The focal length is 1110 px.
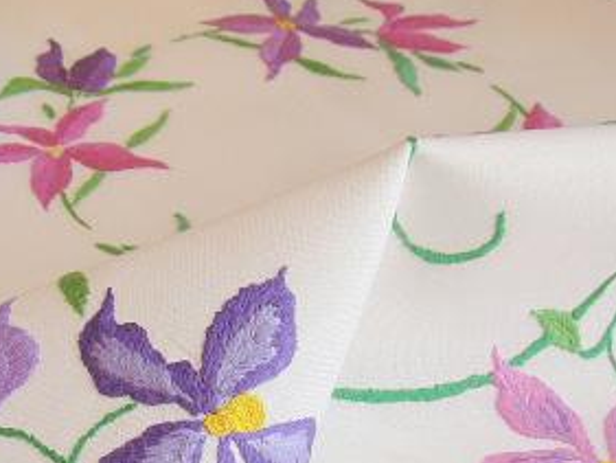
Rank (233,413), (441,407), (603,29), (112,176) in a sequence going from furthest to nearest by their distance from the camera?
1. (603,29)
2. (112,176)
3. (441,407)
4. (233,413)

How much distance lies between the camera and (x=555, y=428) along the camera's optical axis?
1.15 ft

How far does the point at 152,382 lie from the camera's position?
29cm

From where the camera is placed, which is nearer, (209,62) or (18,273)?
(18,273)

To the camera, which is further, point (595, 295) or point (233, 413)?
point (595, 295)

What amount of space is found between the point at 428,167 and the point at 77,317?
121 millimetres

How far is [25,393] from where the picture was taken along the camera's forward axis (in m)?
0.29

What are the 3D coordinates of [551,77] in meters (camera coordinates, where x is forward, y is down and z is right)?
(0.48, -0.06, 0.10)

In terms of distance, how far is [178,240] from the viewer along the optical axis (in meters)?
0.32

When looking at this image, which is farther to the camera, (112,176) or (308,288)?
(112,176)

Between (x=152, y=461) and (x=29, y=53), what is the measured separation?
0.85 feet

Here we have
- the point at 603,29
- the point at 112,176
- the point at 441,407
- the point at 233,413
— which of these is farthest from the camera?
the point at 603,29

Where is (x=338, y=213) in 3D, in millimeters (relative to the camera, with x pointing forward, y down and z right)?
(333, -5, 9)

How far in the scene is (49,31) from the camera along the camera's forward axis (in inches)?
19.7

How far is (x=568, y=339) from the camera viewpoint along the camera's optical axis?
37cm

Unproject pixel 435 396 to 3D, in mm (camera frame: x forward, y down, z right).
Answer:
(354, 53, 41)

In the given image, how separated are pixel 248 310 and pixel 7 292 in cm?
10

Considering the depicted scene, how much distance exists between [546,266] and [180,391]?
14 centimetres

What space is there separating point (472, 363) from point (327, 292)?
7 cm

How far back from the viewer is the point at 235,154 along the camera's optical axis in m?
0.43

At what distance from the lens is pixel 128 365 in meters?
0.30

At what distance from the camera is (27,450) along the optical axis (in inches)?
11.0

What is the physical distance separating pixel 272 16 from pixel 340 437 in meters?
0.24
